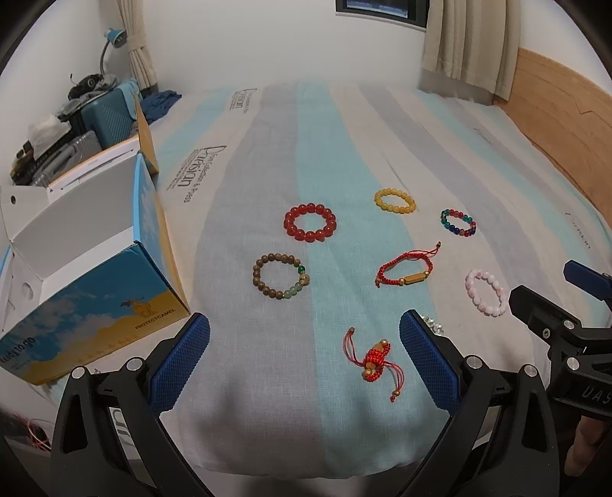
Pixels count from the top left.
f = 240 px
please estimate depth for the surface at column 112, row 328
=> Roughly 17.6 centimeters
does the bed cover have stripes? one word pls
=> Yes
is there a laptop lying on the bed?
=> No, there's no laptop on the bed.
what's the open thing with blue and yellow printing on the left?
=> a cardboard box
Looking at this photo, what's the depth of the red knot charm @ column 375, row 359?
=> Roughly 19.5 centimeters
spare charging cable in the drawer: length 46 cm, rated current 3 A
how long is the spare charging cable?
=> The spare charging cable is 46 cm long.
